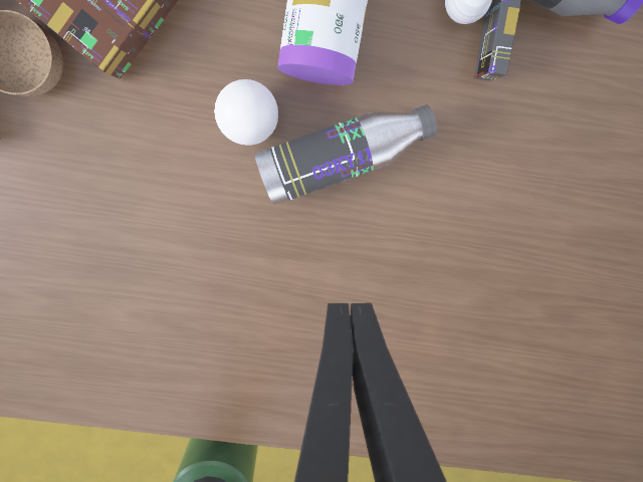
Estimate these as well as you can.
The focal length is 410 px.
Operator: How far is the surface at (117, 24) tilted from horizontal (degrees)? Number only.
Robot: 0
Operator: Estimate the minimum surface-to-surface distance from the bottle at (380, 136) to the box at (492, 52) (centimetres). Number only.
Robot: 6.1
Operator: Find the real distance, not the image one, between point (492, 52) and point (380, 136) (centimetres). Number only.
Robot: 12.9
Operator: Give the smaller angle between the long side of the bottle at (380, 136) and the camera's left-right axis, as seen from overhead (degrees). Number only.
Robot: 19
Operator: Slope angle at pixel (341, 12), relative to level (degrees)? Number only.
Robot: 21
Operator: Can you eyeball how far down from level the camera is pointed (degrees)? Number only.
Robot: 78
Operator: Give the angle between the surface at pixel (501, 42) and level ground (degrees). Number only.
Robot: 0
